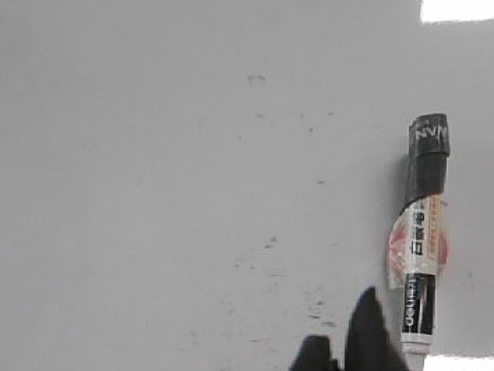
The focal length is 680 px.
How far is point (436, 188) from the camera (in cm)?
32.8
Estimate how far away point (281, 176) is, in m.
0.358
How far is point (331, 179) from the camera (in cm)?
35.7
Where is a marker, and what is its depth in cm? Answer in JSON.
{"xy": [427, 133], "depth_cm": 33.2}
